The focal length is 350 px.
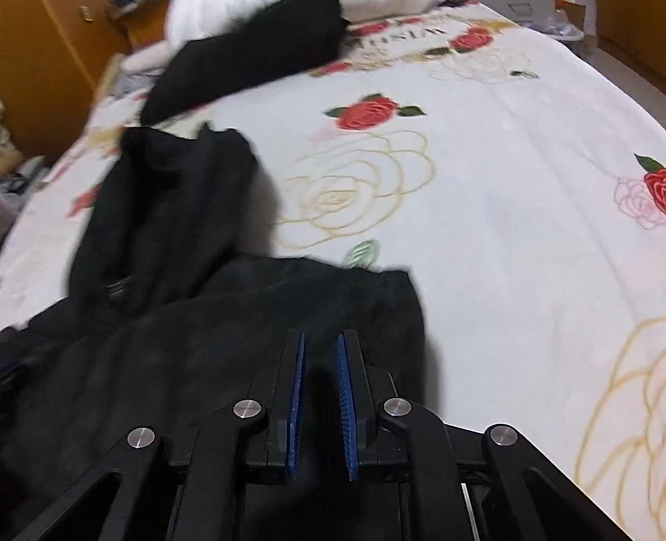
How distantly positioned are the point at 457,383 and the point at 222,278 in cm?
17.9

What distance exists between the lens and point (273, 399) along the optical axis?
0.260ft

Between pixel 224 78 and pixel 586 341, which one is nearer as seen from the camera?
pixel 586 341

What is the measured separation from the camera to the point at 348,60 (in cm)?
60.8

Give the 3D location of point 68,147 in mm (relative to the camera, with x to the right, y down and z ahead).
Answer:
(-1242, -567, 1183)

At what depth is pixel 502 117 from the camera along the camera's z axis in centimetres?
35.2

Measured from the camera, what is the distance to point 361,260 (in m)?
0.278

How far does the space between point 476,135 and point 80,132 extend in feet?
5.228

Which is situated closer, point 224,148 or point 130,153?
point 224,148

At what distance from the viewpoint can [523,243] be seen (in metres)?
0.240

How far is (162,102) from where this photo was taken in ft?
2.168

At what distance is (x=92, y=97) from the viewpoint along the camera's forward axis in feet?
3.425

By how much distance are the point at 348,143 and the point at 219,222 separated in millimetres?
211

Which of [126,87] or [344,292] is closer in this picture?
[344,292]

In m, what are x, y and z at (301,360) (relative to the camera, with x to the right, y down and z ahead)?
(-0.009, 0.026, 0.096)

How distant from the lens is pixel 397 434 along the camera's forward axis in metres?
0.070

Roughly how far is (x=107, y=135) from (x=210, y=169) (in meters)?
0.886

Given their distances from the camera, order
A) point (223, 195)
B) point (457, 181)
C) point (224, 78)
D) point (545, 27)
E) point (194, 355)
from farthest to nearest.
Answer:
1. point (545, 27)
2. point (224, 78)
3. point (457, 181)
4. point (223, 195)
5. point (194, 355)

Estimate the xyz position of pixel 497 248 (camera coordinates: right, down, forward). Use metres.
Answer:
(0.128, -0.016, 0.245)

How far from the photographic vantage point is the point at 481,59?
475 millimetres

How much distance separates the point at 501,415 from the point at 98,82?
5.410 ft

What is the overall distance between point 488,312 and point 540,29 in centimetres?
123.5

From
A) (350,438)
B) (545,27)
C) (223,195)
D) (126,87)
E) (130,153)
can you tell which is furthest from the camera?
(126,87)
